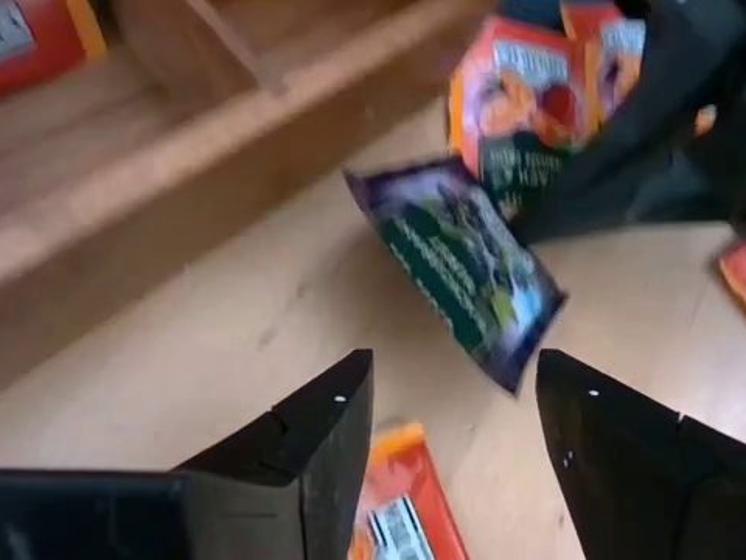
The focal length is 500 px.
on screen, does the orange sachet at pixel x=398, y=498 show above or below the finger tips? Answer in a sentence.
In the camera image, the orange sachet at pixel x=398, y=498 is below the finger tips.
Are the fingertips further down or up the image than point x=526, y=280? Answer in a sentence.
In the image, the fingertips appear further down.
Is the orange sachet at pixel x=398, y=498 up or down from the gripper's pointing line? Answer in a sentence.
In the gripper's own frame, pointing straight at the orange sachet at pixel x=398, y=498 requires the gripper to move down.
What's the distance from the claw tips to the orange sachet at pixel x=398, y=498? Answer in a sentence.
Measured at the fingertips, my distance to the orange sachet at pixel x=398, y=498 is 1.7 inches.
